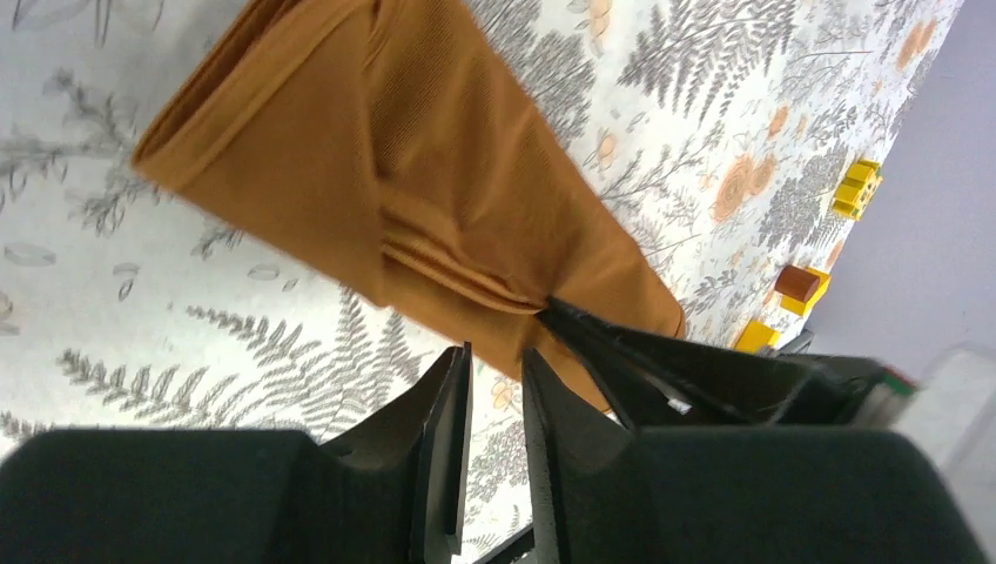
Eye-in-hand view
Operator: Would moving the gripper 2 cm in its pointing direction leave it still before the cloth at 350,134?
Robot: yes
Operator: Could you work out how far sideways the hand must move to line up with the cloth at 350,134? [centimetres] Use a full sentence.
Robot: Taken left-right from the claw, the cloth at 350,134 is located 4.0 cm left.
